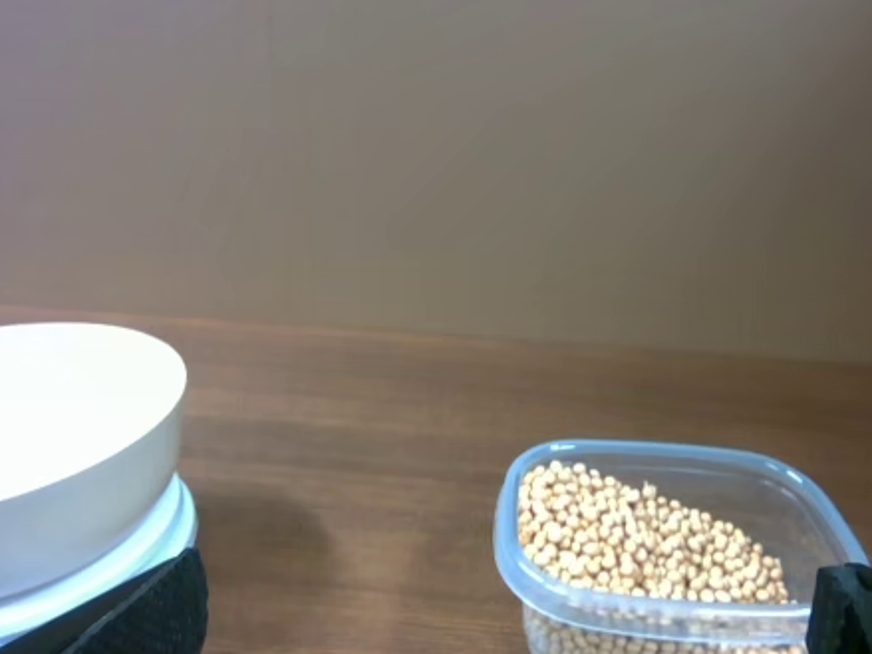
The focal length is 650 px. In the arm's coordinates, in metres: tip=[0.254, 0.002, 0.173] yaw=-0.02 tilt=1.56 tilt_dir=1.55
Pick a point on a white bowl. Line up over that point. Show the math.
White bowl: pixel (34, 406)
Spot straight below the gripper: below the image
Offset right in the image ≈ -0.261 m
Offset up in the image ≈ 0.232 m
Image right, in the arm's axes = (cos(yaw), sin(yaw)) = (cos(-0.02), sin(-0.02)) = (1.000, -0.020)
Image up, in the arm's axes = (-sin(yaw), cos(yaw)) = (0.020, 1.000)
Move = offset right × image right + offset up × image up = -0.261 × (1.000, -0.020) + 0.232 × (0.020, 1.000) = (-0.256, 0.237) m
New position = tip + move = (0.254, 0.002) + (-0.256, 0.237) = (-0.002, 0.239) m
Length of the move = √((-0.256)² + 0.237²) = 0.349 m
Lined up to begin with (within 0.02 m)? 0.349 ≥ 0.02, so no
